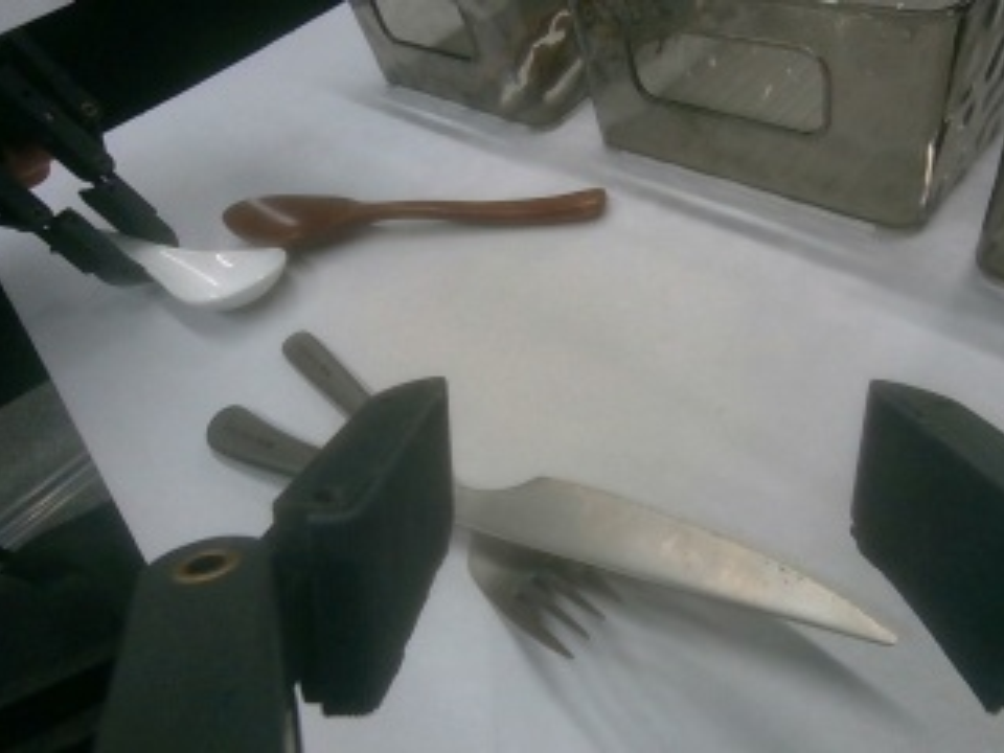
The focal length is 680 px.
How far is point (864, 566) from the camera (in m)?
0.17
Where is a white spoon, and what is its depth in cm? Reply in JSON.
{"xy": [218, 280], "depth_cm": 29.1}
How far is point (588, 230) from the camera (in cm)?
28.0
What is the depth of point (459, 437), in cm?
22.6
